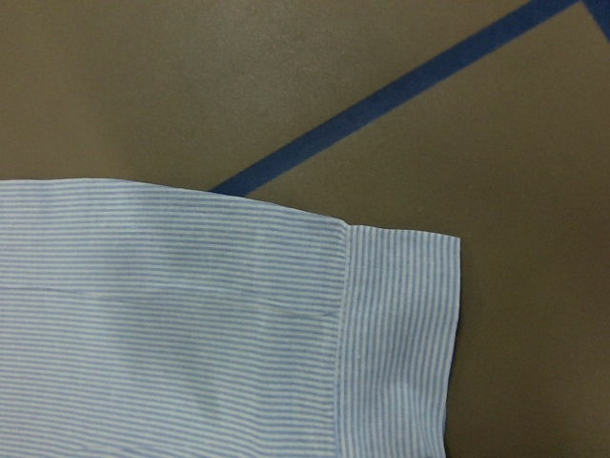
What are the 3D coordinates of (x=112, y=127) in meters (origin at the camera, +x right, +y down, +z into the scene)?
(-0.089, -0.046, 0.203)

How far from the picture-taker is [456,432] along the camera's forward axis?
0.173m

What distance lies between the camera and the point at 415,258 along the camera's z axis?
171 mm

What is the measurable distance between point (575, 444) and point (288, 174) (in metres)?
0.153

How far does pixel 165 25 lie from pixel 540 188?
17.6 centimetres

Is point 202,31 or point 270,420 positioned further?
point 202,31

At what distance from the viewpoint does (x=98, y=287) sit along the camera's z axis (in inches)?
7.70

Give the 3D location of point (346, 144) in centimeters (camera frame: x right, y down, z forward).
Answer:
(1.7, -3.5, 18.5)

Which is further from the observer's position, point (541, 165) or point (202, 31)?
point (202, 31)

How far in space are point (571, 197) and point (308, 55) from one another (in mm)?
120

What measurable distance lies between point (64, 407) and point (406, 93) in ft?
0.669

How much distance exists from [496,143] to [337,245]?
0.075 metres

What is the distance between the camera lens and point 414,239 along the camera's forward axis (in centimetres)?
17.3

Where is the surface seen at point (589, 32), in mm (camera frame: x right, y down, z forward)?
(110, -76, 171)

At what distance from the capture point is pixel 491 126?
17.6 cm

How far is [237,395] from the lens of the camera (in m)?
0.180

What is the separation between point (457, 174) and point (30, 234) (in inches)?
7.60

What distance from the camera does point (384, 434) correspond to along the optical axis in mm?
168

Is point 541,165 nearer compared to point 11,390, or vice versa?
point 541,165

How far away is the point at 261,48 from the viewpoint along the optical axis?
0.633ft

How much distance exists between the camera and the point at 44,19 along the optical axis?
0.698ft
